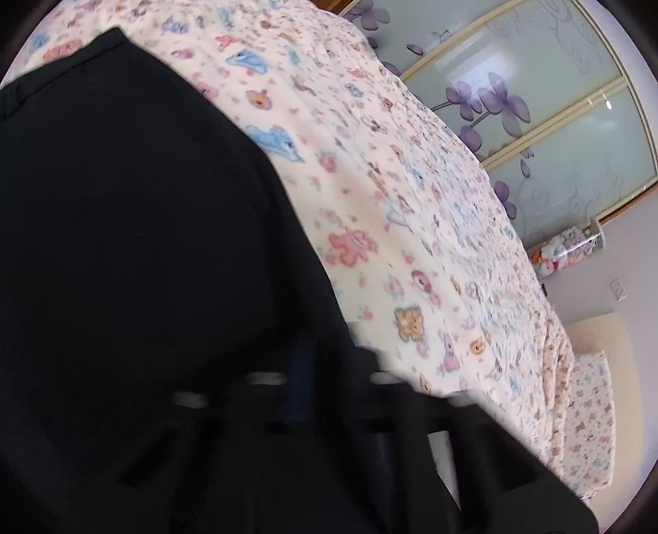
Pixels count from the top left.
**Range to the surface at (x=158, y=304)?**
approx. 8.6 cm

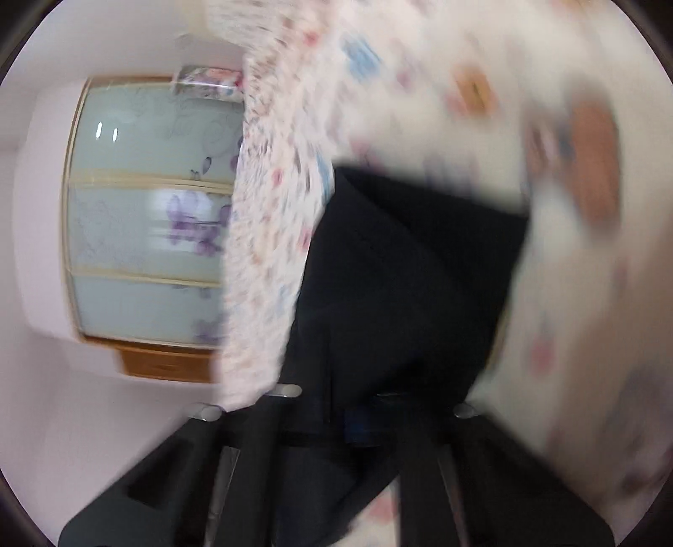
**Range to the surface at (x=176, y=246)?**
approx. 193.3 cm

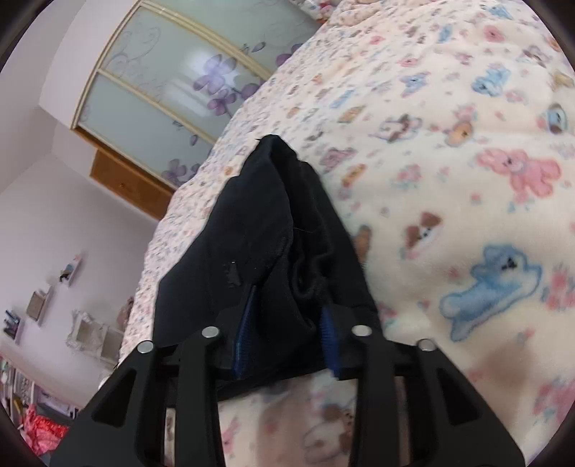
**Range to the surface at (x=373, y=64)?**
approx. 24.7 cm

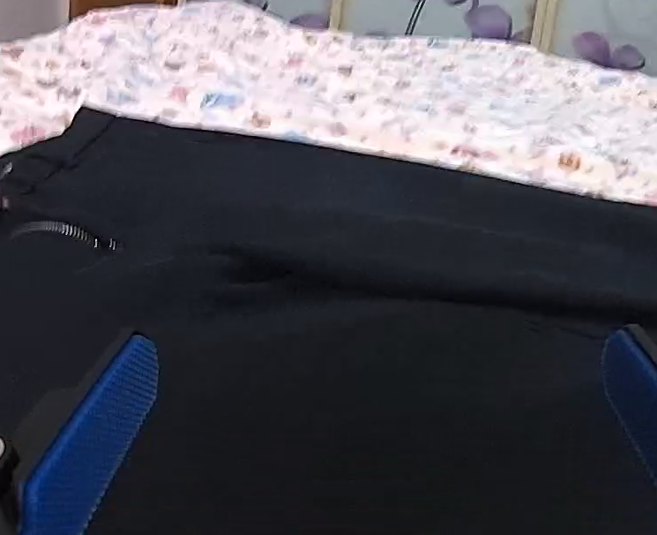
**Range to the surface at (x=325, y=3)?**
approx. 207.1 cm

